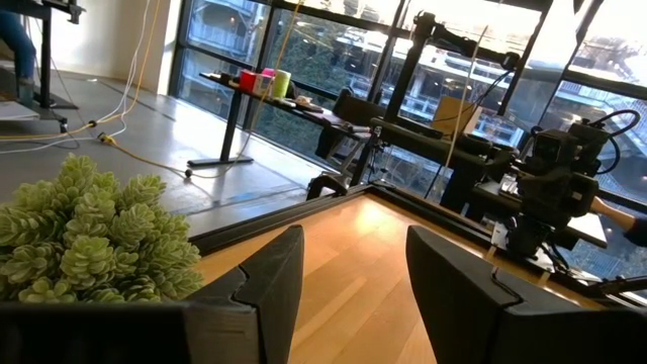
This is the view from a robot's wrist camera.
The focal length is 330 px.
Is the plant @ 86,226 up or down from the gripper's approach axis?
down
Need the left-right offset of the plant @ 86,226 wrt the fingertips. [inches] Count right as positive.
-5.5
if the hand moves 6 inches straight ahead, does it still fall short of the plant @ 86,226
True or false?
False.
